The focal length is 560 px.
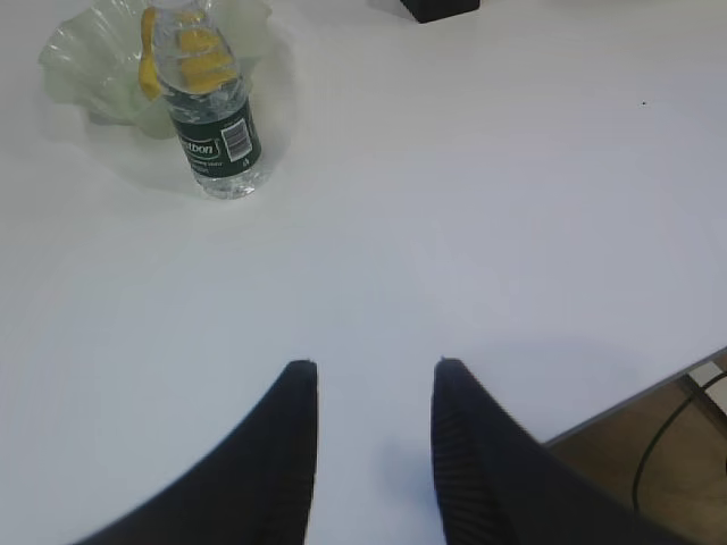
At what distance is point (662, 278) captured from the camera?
1.288 ft

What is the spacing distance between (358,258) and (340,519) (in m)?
0.180

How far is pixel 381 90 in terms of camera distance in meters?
0.545

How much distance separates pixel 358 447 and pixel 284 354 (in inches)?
3.14

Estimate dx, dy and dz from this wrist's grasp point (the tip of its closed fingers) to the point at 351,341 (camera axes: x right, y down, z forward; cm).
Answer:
(-1.1, 2.7, 25.5)

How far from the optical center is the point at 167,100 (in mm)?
394

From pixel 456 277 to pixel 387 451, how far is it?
0.134 m

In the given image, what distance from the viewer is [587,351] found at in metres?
0.362

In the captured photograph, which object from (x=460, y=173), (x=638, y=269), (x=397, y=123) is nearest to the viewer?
(x=638, y=269)

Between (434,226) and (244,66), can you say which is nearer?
(434,226)

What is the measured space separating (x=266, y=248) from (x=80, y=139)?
9.23 inches

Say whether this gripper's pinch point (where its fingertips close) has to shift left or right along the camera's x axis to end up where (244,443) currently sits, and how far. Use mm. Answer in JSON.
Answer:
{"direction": "left", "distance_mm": 20}

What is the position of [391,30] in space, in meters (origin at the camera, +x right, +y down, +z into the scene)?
(0.030, -0.243, 0.609)

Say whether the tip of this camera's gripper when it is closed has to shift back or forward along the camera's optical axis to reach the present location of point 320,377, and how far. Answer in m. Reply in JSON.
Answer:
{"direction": "forward", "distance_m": 0.240}

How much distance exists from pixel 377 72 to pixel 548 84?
16.5cm

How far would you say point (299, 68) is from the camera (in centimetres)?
57.4

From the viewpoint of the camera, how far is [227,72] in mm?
387

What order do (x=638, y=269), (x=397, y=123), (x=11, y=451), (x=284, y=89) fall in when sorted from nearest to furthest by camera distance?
(x=11, y=451)
(x=638, y=269)
(x=397, y=123)
(x=284, y=89)

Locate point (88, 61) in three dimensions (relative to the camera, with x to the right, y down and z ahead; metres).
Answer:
(-0.269, -0.187, 0.550)

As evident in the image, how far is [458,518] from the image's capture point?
3.72 inches

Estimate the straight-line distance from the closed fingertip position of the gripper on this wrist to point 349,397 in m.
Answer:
0.238

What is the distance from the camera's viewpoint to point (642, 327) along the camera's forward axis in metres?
0.371

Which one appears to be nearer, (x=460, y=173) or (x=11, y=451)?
(x=11, y=451)

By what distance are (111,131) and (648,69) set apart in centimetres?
51.1

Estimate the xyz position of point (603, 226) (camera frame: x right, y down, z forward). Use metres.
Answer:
(0.181, -0.021, 0.424)

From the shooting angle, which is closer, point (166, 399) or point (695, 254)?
point (166, 399)

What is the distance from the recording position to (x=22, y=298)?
16.29 inches
